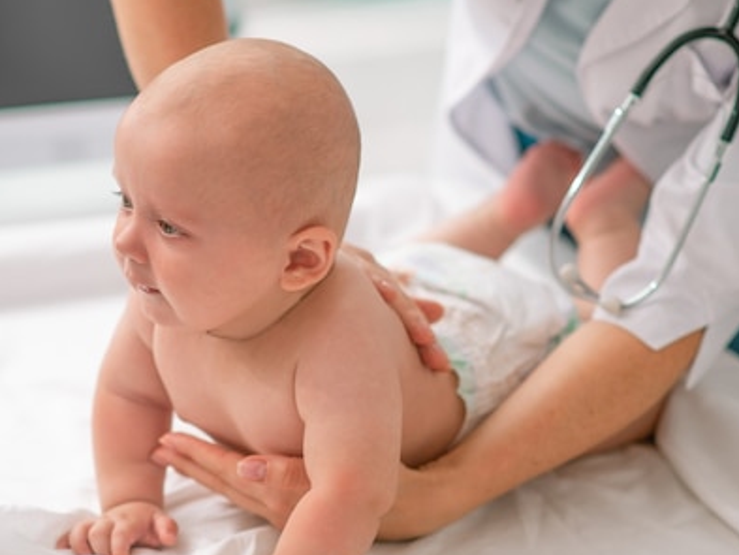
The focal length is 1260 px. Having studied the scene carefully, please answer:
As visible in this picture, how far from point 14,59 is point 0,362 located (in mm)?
658

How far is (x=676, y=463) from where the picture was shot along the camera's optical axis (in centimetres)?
140

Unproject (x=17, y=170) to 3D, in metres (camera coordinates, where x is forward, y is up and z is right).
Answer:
(2.13, 0.18, -0.60)

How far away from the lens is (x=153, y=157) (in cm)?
100

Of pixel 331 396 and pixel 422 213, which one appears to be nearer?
pixel 331 396

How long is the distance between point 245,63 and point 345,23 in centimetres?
224

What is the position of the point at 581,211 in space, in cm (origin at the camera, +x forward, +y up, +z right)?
(169, 9, 28)

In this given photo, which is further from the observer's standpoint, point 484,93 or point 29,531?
point 484,93

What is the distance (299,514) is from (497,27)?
0.75 m

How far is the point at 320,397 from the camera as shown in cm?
110

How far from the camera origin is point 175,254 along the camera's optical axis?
3.38 ft

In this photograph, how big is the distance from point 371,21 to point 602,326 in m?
1.99

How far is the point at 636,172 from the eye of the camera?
1704 millimetres

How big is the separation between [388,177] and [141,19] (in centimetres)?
79

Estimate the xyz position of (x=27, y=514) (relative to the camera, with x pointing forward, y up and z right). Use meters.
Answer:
(1.17, -0.22, -0.32)

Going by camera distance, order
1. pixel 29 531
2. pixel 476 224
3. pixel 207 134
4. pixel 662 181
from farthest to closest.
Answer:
pixel 476 224 > pixel 662 181 > pixel 29 531 > pixel 207 134

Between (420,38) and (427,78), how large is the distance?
0.16 metres

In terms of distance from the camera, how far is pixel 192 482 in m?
1.30

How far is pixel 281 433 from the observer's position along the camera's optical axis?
1151 mm

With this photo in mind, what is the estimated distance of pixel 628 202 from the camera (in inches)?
66.1

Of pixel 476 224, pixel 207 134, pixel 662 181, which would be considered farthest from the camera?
pixel 476 224

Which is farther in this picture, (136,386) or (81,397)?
(81,397)

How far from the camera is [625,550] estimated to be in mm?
1256
